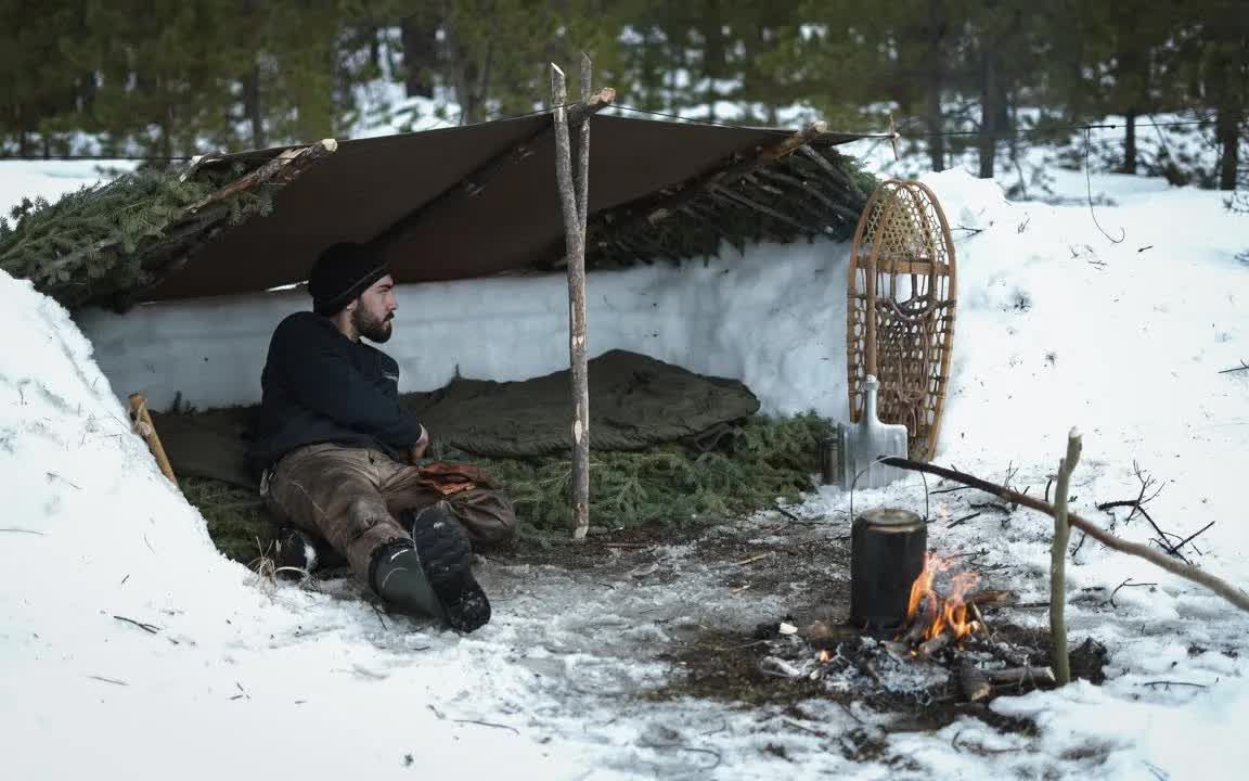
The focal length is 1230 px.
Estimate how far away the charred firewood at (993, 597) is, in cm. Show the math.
Opposite edges: (967, 596), (1018, 598)
Real span ≈ 18.7 cm
Span in pixels = √((1018 - 967)² + (598 - 596)²) = 51 px
Distance = focal length · real span / span in pixels = 1230 · 18.7 / 51 = 451.0 cm
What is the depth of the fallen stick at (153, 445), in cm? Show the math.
Opposite edges: (137, 393), (173, 484)
Real span ≈ 39.4 cm
Span in pixels = √((173 - 137)² + (484 - 393)²) = 98 px
Distance = focal length · real span / span in pixels = 1230 · 39.4 / 98 = 494.5 cm
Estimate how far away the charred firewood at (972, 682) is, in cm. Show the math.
Opposite edges: (967, 658), (968, 702)
Real span ≈ 13.1 cm
Span in pixels = √((968 - 967)² + (702 - 658)²) = 44 px
Distance = focal length · real span / span in pixels = 1230 · 13.1 / 44 = 366.2 cm
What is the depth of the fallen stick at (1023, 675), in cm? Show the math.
Opposite edges: (984, 674), (1054, 674)
Real span ≈ 21.7 cm
Span in pixels = 1054 - 984 = 70 px
Distance = focal length · real span / span in pixels = 1230 · 21.7 / 70 = 381.3 cm
